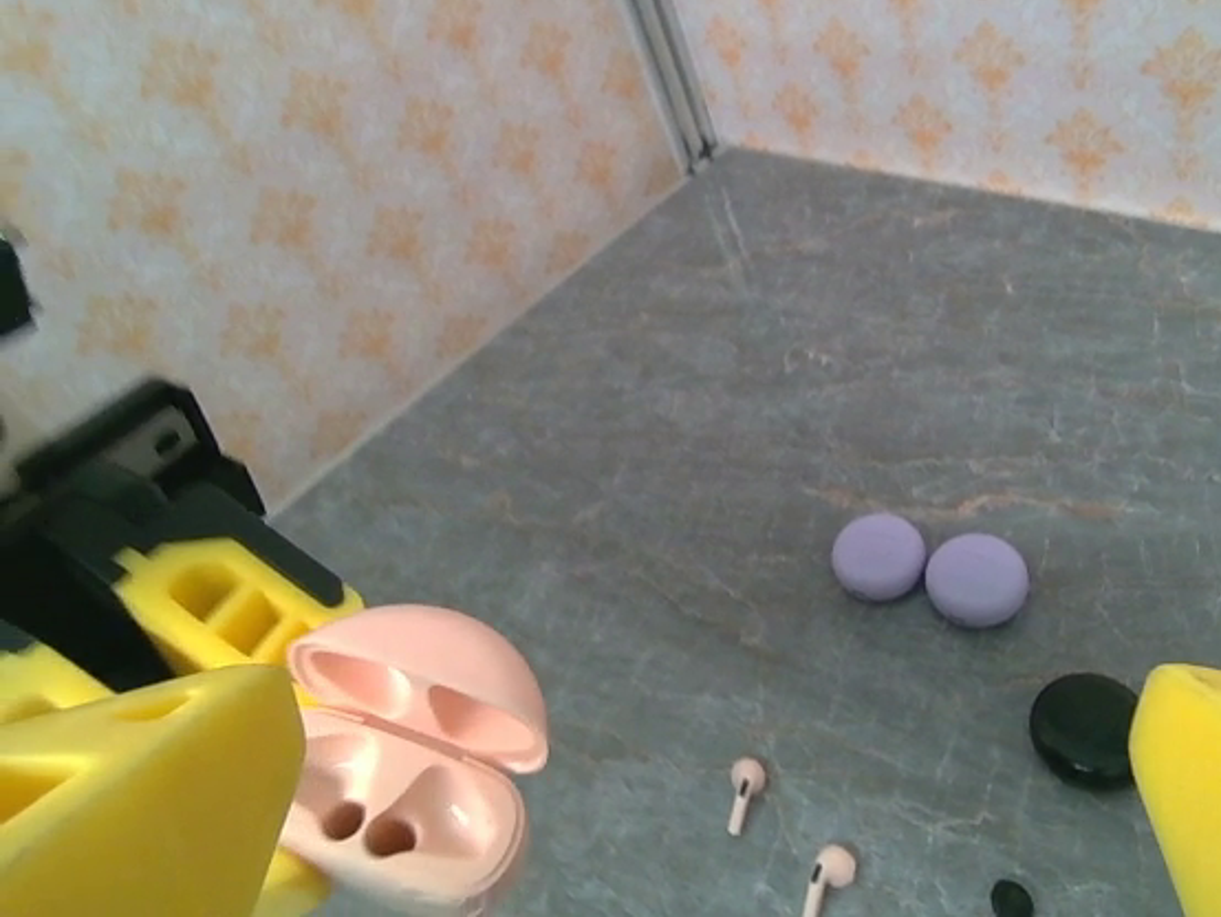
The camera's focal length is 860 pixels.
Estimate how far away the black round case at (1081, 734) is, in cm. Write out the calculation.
Actual span ≈ 4.6 cm
Edge pixels: (1078, 784), (1085, 672)
Span in pixels = √((1085 - 1078)² + (784 - 672)²) = 112 px
Distance = focal length · actual span / span in pixels = 860 · 4.6 / 112 = 35.3 cm
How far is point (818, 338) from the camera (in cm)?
62.3
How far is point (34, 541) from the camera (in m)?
0.161
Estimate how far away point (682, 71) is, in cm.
88.8
